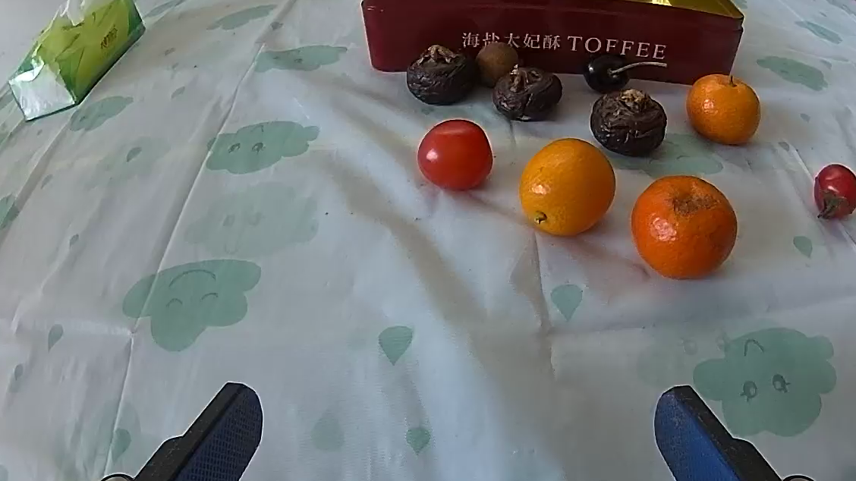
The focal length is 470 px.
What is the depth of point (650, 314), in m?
0.162
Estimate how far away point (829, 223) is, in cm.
18.5
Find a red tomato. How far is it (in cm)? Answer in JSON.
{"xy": [453, 153], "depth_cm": 18.7}
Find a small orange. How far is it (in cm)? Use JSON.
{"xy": [567, 184], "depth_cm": 16.7}
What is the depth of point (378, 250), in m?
0.184
